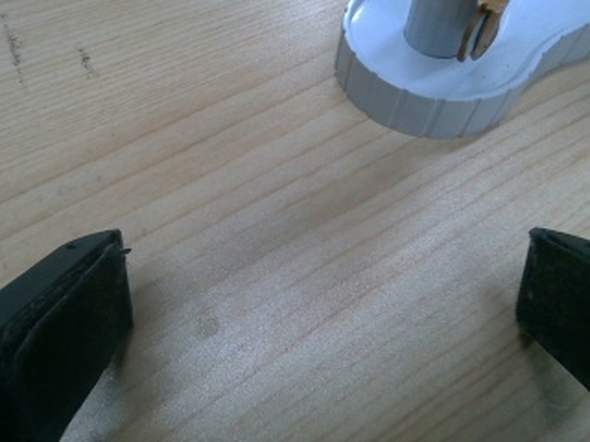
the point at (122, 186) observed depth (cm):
11
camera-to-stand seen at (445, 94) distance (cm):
11
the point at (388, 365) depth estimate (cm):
9
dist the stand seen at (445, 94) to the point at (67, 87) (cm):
12
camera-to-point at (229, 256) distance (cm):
10
